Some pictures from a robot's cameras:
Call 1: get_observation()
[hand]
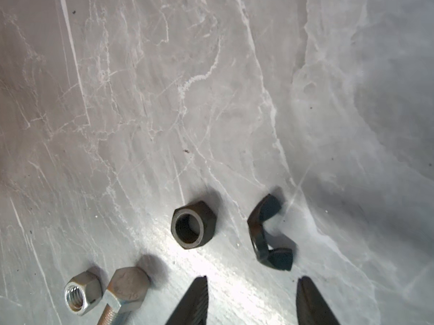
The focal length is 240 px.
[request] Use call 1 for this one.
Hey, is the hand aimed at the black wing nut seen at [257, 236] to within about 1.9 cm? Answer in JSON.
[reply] {"result": true}
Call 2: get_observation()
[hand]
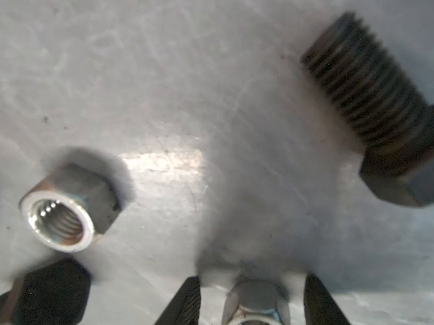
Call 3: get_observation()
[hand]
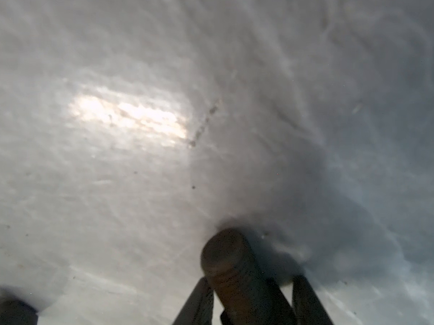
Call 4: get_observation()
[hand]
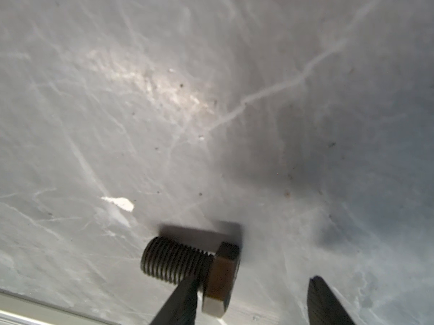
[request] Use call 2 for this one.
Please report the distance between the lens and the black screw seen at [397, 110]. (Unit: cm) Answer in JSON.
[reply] {"result_cm": 5.0}
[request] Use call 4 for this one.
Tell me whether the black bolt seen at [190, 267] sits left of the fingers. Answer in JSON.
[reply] {"result": true}
